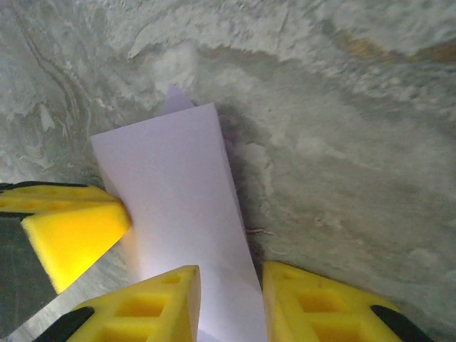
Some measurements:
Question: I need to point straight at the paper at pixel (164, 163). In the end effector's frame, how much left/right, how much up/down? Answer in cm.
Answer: left by 2.7cm, then up by 2.7cm

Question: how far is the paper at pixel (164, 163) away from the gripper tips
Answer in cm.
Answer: 5.0cm

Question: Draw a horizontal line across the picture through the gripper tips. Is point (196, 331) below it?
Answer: yes

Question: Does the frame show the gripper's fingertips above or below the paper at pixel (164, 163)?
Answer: below

